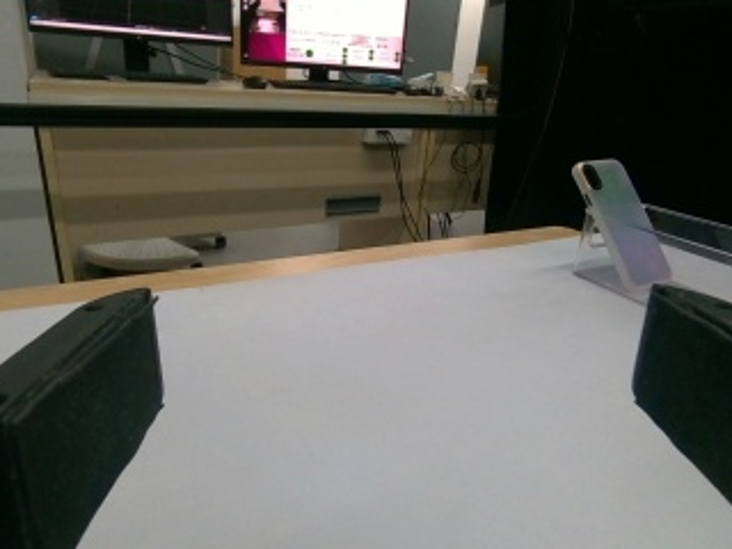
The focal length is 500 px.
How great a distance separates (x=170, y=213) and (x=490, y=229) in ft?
3.354

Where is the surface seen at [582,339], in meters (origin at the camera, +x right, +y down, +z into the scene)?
(0.176, 0.053, 0.414)

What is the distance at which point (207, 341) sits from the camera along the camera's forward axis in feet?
1.189

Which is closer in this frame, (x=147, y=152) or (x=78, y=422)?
(x=78, y=422)

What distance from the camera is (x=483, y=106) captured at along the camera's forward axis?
177.6cm

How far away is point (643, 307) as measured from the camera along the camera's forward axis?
0.483m

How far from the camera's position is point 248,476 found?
9.66 inches

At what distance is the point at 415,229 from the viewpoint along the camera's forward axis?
1863 mm

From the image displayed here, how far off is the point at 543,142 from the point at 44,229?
1.412m

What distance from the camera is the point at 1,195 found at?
118.0cm

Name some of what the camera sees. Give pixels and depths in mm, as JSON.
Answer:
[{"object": "case", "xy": [623, 225], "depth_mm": 517}, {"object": "black crossbar", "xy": [177, 110], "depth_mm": 1043}]

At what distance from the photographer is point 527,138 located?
1517mm

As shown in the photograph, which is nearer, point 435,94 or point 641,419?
point 641,419

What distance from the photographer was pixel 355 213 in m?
1.733

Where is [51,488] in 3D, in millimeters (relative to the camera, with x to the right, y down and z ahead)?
(-39, 27, 59)

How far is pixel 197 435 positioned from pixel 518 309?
11.92 inches

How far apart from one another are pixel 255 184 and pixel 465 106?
781mm

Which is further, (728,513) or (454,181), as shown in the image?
(454,181)
